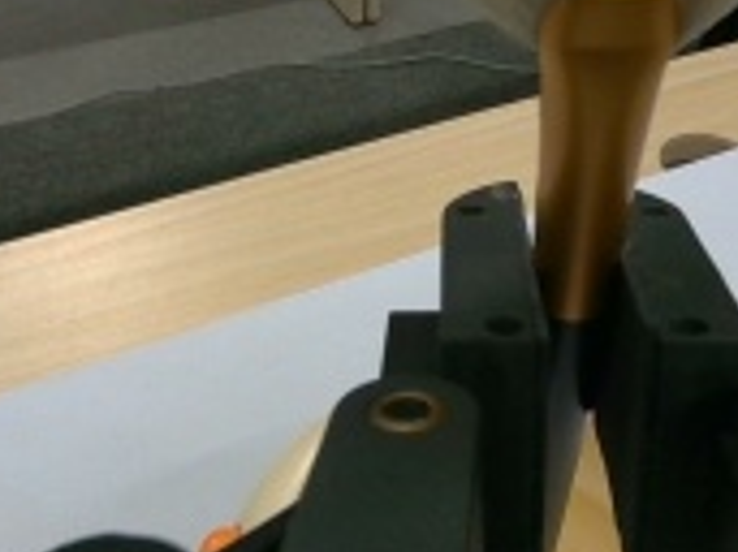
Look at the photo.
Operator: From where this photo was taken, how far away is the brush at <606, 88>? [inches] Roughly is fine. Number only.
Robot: 3
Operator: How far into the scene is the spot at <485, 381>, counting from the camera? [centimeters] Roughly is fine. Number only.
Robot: 8
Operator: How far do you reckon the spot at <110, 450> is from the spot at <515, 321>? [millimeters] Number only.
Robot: 251
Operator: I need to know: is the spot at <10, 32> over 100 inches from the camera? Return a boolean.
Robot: false
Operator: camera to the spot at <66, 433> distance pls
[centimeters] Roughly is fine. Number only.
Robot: 32
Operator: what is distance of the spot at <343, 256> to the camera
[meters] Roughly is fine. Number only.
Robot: 0.40
